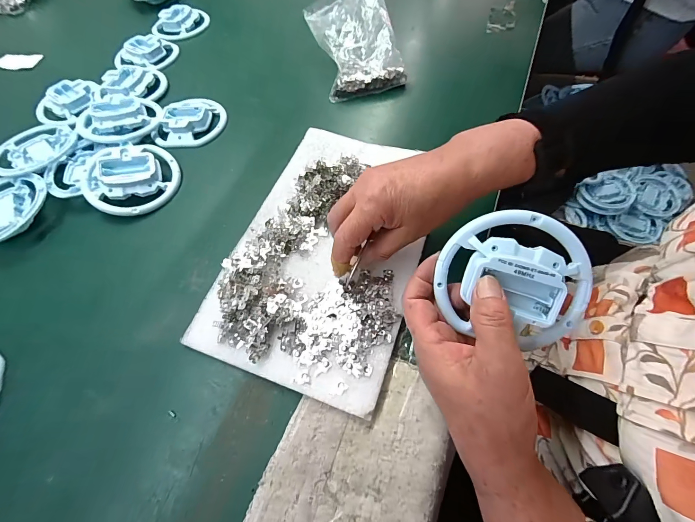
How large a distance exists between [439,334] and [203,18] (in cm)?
75.2

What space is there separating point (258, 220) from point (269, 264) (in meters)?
0.07

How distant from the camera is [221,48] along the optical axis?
0.62 meters

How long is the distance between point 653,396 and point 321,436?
0.24m

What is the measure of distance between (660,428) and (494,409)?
11.8 cm

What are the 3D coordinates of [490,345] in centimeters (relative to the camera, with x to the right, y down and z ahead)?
(8.7, 5.1, 19.9)

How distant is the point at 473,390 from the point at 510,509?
0.234 feet

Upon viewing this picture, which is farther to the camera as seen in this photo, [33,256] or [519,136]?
[33,256]

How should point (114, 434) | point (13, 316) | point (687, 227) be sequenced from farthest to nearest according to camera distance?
point (13, 316)
point (114, 434)
point (687, 227)

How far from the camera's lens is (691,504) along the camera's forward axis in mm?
190

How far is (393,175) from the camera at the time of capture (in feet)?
0.89

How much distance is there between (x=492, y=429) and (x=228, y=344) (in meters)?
0.23

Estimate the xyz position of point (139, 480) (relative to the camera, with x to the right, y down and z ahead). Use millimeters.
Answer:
(-166, 175, 273)

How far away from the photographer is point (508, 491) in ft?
0.64

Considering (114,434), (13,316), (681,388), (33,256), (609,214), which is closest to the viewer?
(681,388)

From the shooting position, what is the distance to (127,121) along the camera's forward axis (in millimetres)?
449

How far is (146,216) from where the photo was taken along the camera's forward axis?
39.8 cm

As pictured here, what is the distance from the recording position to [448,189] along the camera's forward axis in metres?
0.27

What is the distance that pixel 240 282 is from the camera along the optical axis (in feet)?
1.05

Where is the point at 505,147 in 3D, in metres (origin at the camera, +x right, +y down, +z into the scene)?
(0.131, -0.094, 0.270)

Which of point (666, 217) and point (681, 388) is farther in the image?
point (666, 217)

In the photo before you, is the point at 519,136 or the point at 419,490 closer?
the point at 419,490

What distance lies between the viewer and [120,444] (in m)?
0.28
